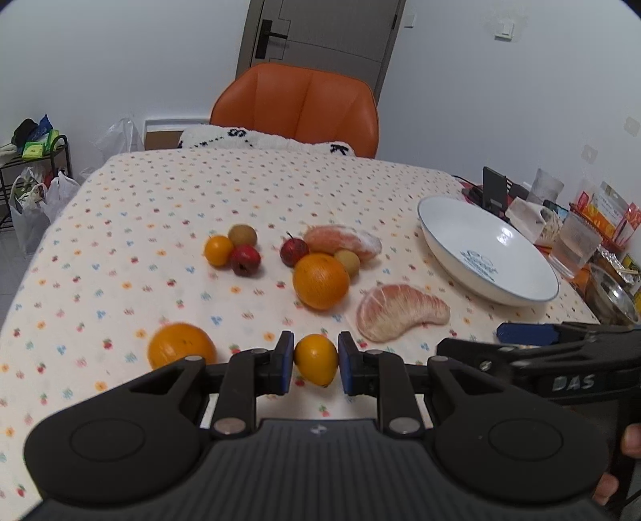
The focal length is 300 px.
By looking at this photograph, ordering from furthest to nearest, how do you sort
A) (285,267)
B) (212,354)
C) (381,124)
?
(381,124) > (285,267) > (212,354)

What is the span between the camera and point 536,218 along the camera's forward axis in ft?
1.384

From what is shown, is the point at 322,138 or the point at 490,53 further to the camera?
the point at 490,53

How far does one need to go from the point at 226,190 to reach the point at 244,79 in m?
0.590

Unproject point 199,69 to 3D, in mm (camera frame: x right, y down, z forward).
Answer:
(-627, -1050, 1231)

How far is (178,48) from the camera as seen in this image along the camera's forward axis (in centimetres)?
110.5

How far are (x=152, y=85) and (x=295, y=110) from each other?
104.5cm

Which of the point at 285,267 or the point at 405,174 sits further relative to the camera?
the point at 405,174

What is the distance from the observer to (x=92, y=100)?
107.0 centimetres

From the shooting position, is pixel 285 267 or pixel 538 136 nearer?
pixel 285 267

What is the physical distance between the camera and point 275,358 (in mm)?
108

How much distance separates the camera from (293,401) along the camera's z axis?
0.535ft

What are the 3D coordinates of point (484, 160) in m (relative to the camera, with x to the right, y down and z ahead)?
(0.676, -0.437, 1.020)

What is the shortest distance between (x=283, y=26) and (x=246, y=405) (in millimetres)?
1744

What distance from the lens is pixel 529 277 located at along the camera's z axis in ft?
1.043

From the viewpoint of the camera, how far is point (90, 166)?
4.250ft

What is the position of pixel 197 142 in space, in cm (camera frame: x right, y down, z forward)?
(-31.2, -32.4, 68.0)

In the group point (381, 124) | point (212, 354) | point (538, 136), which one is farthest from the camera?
point (381, 124)

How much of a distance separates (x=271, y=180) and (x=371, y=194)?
14.9 cm

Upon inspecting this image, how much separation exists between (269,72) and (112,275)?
0.784 metres

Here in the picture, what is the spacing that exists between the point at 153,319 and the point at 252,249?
9.4cm

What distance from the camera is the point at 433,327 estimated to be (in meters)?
0.236

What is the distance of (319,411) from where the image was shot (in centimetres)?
16.1
